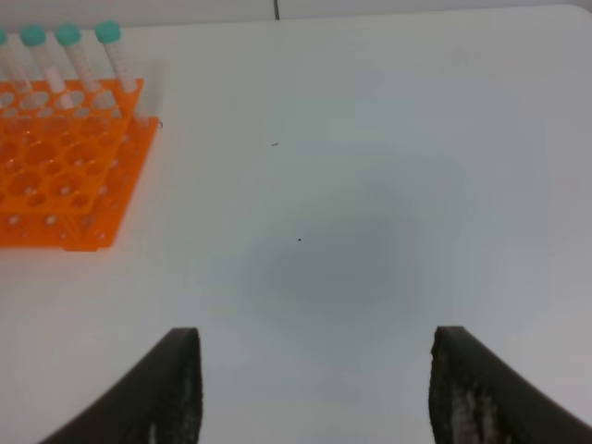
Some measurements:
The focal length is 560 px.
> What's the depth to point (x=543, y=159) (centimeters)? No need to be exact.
51 centimeters
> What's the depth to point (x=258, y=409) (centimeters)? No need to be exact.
38 centimeters
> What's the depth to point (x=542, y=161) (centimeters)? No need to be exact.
51 centimeters
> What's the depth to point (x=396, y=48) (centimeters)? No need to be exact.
64 centimeters
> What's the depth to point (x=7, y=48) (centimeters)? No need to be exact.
51 centimeters
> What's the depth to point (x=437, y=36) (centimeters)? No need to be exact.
65 centimeters
